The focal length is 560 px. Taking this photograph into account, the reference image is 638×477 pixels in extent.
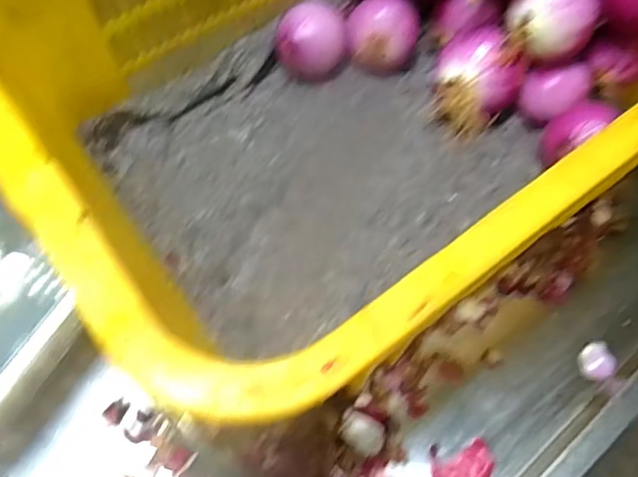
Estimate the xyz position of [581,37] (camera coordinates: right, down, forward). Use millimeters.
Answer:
(260, -199, 551)

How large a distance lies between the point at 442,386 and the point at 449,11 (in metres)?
0.410

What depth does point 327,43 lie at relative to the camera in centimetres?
61.6

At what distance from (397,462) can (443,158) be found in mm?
313

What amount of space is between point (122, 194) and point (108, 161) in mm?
41

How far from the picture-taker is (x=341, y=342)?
0.711 feet

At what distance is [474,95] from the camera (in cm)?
56.5

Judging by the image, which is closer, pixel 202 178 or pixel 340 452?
pixel 340 452

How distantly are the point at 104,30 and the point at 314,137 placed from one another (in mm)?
231

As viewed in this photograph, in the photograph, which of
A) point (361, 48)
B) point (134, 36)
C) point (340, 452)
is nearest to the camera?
point (340, 452)

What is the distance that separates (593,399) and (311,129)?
385mm

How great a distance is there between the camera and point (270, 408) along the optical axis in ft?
0.679

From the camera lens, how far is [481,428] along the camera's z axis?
1.615 feet

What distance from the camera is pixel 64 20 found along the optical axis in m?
0.490

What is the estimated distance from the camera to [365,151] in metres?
0.605

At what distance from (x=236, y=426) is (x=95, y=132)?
448 mm

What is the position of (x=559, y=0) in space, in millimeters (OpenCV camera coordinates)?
(231, -229, 535)

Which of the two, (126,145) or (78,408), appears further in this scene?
(126,145)

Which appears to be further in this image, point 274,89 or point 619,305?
point 274,89

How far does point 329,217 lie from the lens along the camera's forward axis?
564 mm

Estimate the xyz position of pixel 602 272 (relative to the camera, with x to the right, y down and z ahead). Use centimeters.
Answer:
(28.7, 3.4, 56.6)

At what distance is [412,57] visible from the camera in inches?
26.92

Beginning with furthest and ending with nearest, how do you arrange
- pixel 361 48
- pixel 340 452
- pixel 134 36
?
pixel 361 48 > pixel 134 36 > pixel 340 452
